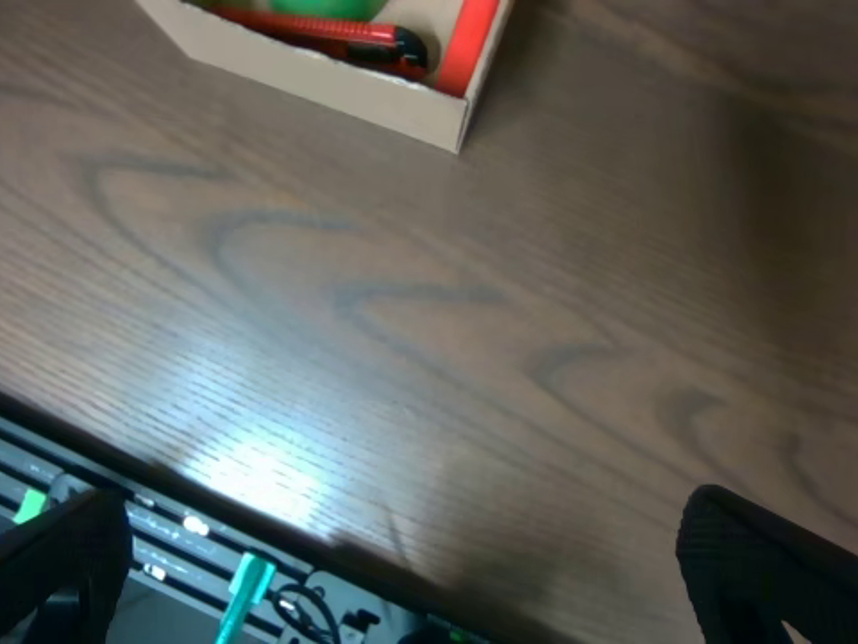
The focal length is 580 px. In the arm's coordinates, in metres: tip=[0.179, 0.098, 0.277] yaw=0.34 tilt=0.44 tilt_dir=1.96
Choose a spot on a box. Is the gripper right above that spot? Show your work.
Box: at (376, 97)
Going straight down, the gripper lands at: (411, 376)
Offset right in the picture ≈ -0.021 m
Offset up in the picture ≈ 0.158 m
Picture right, in the arm's axes = (cos(yaw), sin(yaw)) = (cos(0.34), sin(0.34)) = (0.943, 0.333)
Picture up, in the arm's axes = (-sin(yaw), cos(yaw)) = (-0.333, 0.943)
Move = offset right * picture right + offset up * picture up = -0.021 * (0.943, 0.333) + 0.158 * (-0.333, 0.943) = (-0.072, 0.142) m
New position = tip + move = (0.179, 0.098) + (-0.072, 0.142) = (0.107, 0.240) m
Distance to move = sqrt((-0.072)^2 + 0.142^2) = 0.159 m
Lined up (within 0.02 m)? 0.159 >= 0.02, so no
